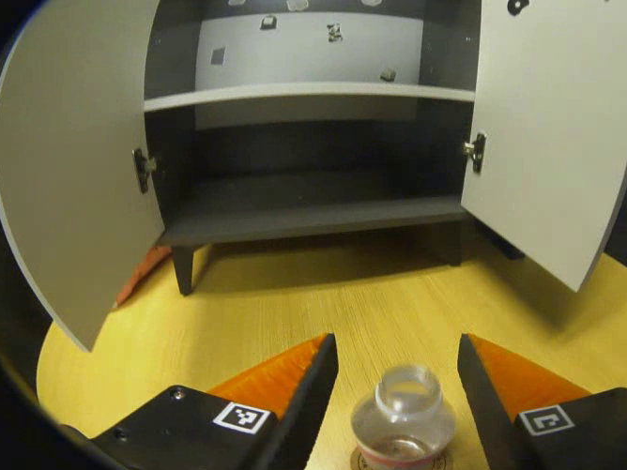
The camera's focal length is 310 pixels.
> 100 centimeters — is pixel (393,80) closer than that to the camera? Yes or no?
yes
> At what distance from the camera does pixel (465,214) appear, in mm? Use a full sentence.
The z-distance from the camera to pixel (465,214) is 363 millimeters.
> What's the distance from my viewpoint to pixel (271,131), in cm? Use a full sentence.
In this image, the depth of pixel (271,131) is roughly 55.2 centimeters.
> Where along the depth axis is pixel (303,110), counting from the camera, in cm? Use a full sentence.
Pixel (303,110) sits 53.2 centimeters from the camera.
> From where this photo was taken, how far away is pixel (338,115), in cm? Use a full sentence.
The distance from the camera to pixel (338,115) is 54.0 centimeters.
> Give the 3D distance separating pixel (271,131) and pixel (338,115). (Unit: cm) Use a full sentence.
The segment joining pixel (271,131) and pixel (338,115) has a length of 13.4 centimeters.
